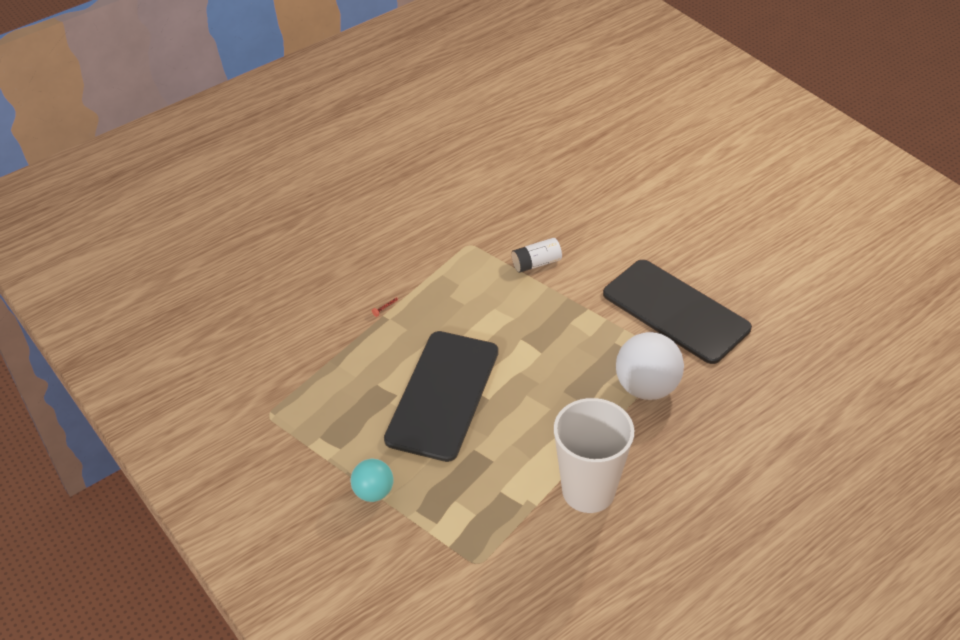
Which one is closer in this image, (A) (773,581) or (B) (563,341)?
(A) (773,581)

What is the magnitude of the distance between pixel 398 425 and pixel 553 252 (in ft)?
0.92

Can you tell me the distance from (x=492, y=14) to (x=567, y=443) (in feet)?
2.59

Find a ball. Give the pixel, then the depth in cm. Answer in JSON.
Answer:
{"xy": [649, 366], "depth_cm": 115.2}

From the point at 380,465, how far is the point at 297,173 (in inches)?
18.92

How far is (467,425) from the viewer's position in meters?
1.17

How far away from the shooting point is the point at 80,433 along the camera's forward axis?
5.884 ft

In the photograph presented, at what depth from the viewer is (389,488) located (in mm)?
1105

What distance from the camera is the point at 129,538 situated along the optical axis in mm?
1808

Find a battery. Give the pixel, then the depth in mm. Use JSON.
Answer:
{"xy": [536, 255], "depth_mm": 1310}

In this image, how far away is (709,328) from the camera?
4.108 ft

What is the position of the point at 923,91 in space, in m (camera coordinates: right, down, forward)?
(0.936, -0.482, 2.524)

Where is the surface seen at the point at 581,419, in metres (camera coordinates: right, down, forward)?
(0.093, 0.091, 1.093)

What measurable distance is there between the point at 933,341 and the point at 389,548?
0.60 meters

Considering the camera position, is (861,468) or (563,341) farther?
(563,341)

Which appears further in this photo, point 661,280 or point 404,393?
point 661,280

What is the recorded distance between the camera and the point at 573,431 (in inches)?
43.23

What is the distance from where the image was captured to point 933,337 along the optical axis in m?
1.25

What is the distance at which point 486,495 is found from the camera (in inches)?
44.25
